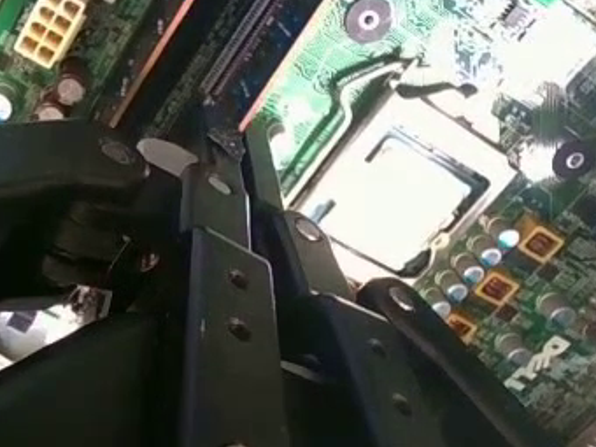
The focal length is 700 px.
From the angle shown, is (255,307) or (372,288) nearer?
(255,307)

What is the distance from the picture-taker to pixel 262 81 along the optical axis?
0.523ft

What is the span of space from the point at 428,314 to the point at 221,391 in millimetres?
58

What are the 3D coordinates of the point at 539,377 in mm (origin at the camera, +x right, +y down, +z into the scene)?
(80, 52, 251)

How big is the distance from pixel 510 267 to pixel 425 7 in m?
0.086

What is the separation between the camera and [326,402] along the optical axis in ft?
0.295

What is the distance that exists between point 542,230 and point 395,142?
5.3 cm

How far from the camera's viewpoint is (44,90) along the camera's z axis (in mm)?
164

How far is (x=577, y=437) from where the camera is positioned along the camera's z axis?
268mm

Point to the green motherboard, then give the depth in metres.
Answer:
(432,27), 0.180 metres

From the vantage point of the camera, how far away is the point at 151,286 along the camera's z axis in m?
0.101

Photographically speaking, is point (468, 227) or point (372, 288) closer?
point (372, 288)

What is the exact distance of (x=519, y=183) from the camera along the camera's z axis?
0.209 meters

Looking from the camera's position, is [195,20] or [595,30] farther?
[595,30]

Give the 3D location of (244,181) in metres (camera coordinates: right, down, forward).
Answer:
(-0.011, -0.009, 0.141)

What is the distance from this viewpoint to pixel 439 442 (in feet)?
0.278

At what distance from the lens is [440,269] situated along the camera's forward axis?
216mm

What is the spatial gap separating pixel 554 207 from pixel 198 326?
6.30 inches
